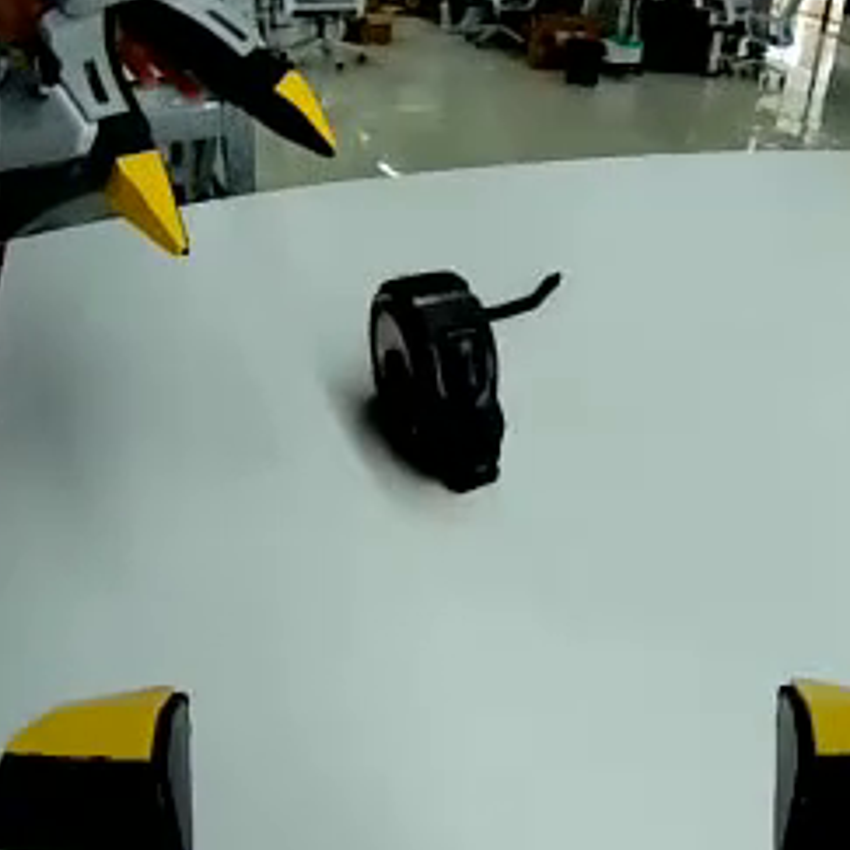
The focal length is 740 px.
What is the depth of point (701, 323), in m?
0.531
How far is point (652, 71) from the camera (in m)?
4.981
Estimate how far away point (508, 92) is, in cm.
403.4
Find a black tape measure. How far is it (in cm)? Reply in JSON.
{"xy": [431, 348], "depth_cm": 34.7}
